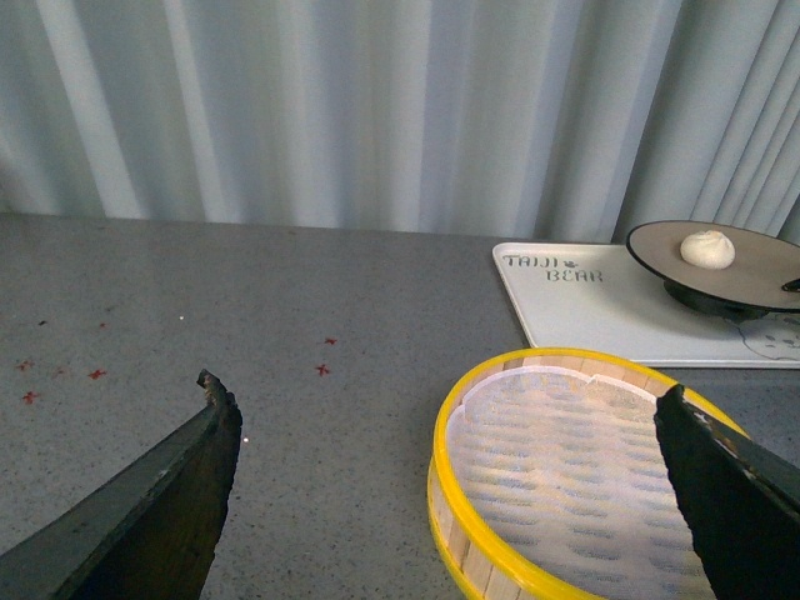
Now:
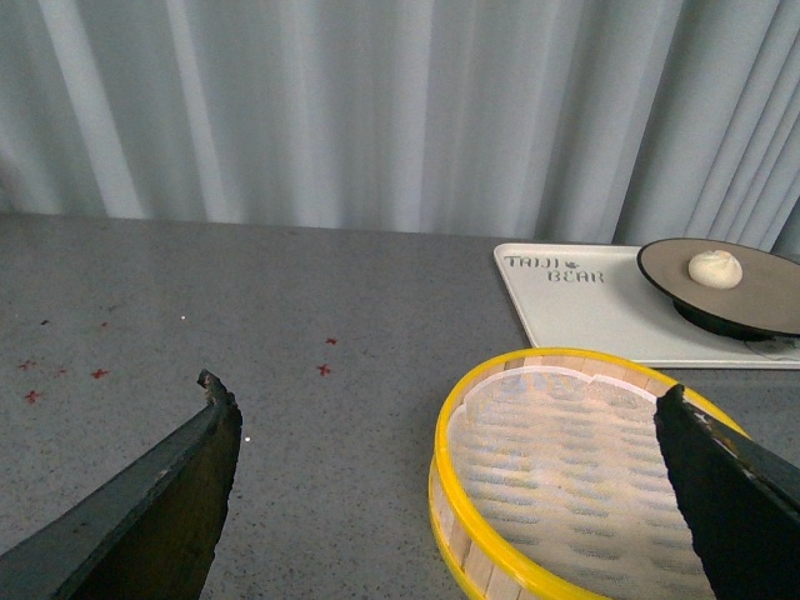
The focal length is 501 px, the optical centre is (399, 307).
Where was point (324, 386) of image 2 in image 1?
[323, 387]
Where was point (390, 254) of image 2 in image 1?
[389, 253]
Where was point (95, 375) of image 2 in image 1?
[93, 376]
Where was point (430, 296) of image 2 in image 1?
[429, 296]
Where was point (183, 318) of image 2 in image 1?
[181, 318]
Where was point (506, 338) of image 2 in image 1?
[505, 337]
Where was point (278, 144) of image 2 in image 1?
[276, 143]
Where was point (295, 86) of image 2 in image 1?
[293, 86]
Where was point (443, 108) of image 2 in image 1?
[441, 107]
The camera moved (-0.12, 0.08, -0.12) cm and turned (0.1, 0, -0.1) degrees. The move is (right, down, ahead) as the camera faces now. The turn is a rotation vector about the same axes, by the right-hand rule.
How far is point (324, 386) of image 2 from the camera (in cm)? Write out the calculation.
In image 1: (323, 387)
Lens distortion: small
Without the rotation = (323, 387) rotated by (-0.1, 0, 0.1) degrees = (323, 388)
Parallax in y = 388 - 386 = 2 px, too small to triangulate
Depth ≈ 46.2 cm
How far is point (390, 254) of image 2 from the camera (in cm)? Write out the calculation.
In image 1: (389, 253)
Lens distortion: small
Without the rotation = (389, 253) rotated by (-0.1, 0, 0.1) degrees = (389, 254)
Parallax in x = 389 - 390 = -1 px, too small to triangulate
Depth ≈ 72.4 cm
